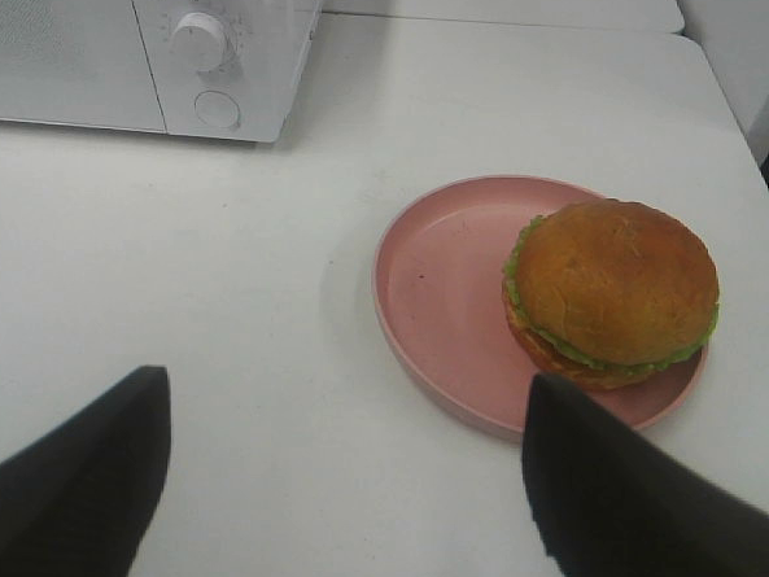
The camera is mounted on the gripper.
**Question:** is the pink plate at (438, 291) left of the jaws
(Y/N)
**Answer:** N

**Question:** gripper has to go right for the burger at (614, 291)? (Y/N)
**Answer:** Y

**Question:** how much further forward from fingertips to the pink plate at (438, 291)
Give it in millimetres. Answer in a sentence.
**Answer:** Projected onto the approach axis, the distance from the fingertips to the pink plate at (438, 291) comes to 296mm.

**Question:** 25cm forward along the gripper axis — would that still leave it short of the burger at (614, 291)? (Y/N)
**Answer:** N

